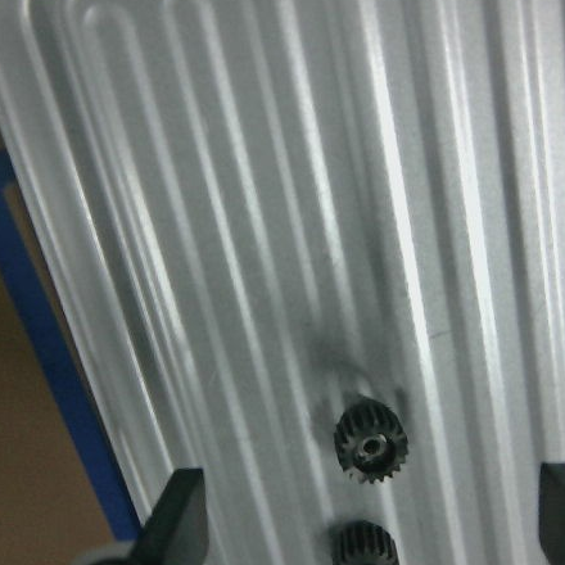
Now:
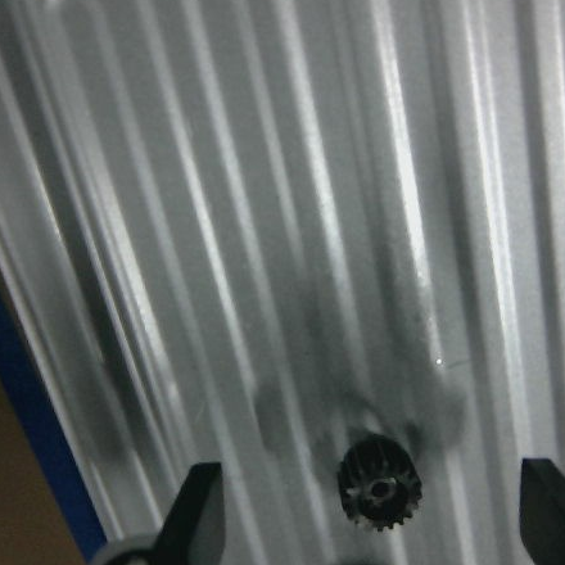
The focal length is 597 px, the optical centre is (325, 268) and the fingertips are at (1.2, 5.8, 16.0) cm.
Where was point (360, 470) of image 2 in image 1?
[354, 428]
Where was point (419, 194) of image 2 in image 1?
[404, 183]
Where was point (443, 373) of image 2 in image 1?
[427, 342]
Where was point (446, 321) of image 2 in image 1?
[429, 296]
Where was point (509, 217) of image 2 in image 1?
[482, 204]
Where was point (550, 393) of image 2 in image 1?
[521, 360]
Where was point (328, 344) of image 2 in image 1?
[325, 317]
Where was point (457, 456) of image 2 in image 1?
[440, 418]
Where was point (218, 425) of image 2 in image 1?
[228, 390]
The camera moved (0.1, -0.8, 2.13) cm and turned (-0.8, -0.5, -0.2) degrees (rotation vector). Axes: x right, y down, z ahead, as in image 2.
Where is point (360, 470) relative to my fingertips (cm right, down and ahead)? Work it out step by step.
Match in image 1: (354, 428)
Lens distortion: small
With the camera's turn undone = (354, 428) rotated by (0.8, 0.5, 0.2) degrees = (359, 419)
Parallax in y = 419 - 470 = -51 px
Pixels from centre = 419 - 268 = 151 px
Depth = (focal length · move down - pixels from centre · move ahead) / parallax = (597 · (-0.8) - 151 · 2.13) / (-51) = (-477.6 - 321.63) / (-51) = -799.23 / (-51) = 15.7 cm
Right of the camera = (x - centre x) · depth / focal length = (360 - 325) · 15.7 / 597 = 0.9 cm
Down from the camera = (y - centre y) · depth / focal length = (470 - 268) · 15.7 / 597 = 5.3 cm
Offset = (right, down, depth) - fingertips = (0.9, 5.3, 15.7) - (1.2, 5.8, 16.0) = (-0.3, -0.5, -0.3) cm
Between the fingers? yes
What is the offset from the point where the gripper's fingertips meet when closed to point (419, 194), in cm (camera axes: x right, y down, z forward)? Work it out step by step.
Match in image 1: (404, 183)
Lens distortion: small
With the camera's turn undone = (404, 183) rotated by (0.8, 0.5, 0.2) degrees = (410, 175)
Parallax in y = 175 - 194 = -19 px
Pixels from centre = 175 - 268 = -93 px
Depth = (focal length · move down - pixels from centre · move ahead) / parallax = (597 · (-0.8) - (-93) · 2.13) / (-19) = (-477.6 - (-198.09)) / (-19) = -279.51 / (-19) = 14.7 cm
Right of the camera = (x - centre x) · depth / focal length = (419 - 325) · 14.7 / 597 = 2.3 cm
Down from the camera = (y - centre y) · depth / focal length = (194 - 268) · 14.7 / 597 = -1.8 cm
Offset = (right, down, depth) - fingertips = (2.3, -1.8, 14.7) - (1.2, 5.8, 16.0) = (1.1, -7.6, -1.3) cm
Between the fingers? no
